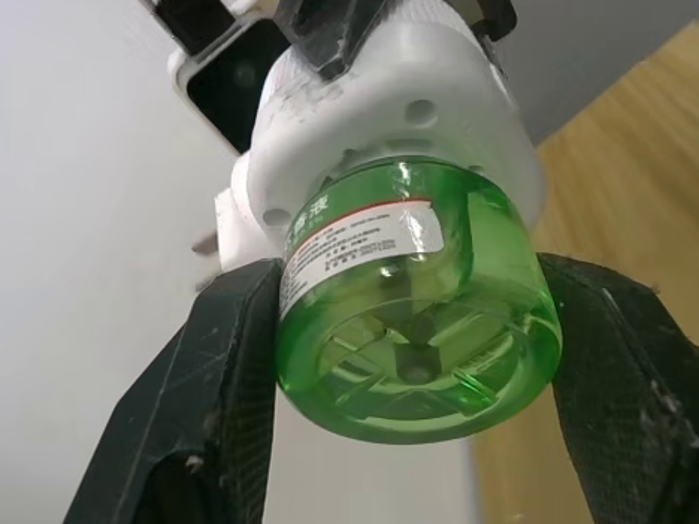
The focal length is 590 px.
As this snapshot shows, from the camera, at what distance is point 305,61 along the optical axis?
0.337 feet

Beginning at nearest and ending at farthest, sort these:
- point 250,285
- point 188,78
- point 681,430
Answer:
1. point 681,430
2. point 250,285
3. point 188,78

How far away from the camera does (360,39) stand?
3.82 inches

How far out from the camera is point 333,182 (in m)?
0.096

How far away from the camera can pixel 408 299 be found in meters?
0.076

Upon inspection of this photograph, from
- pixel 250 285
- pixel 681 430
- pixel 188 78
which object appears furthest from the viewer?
pixel 188 78

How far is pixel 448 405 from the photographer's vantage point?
0.089 metres

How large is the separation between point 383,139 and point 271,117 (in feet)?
0.071

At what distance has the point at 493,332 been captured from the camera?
80mm

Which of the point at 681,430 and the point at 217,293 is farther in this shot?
the point at 217,293

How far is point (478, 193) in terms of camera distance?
9.0 centimetres

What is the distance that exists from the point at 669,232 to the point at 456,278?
0.450 metres

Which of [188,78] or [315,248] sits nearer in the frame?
[315,248]

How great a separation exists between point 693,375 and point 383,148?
55 mm

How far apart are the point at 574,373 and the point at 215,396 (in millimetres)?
50

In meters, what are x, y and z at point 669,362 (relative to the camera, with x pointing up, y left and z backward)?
(-0.011, -0.036, -0.067)

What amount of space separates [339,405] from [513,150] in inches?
2.05

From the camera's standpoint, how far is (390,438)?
0.314 feet

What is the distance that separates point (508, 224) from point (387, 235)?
0.064 feet

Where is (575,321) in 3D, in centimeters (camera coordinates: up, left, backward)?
(-0.8, -3.1, -8.2)

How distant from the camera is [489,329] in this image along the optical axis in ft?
0.260

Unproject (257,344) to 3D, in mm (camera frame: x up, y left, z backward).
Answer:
(-10, 12, -78)

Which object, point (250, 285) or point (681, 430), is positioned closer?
point (681, 430)
